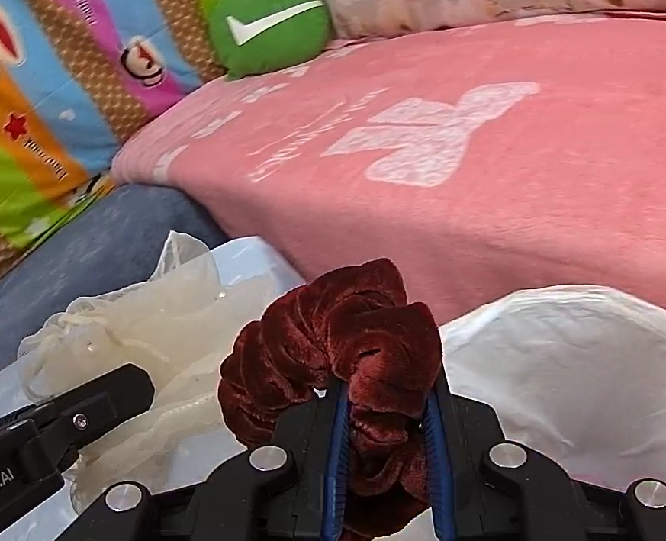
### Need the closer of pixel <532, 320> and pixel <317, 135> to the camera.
pixel <532, 320>

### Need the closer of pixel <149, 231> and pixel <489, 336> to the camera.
pixel <489, 336>

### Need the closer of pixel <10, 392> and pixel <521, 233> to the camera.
pixel <521, 233>

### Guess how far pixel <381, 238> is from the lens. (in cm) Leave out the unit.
49.4

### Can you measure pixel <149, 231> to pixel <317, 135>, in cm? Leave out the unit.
40.6

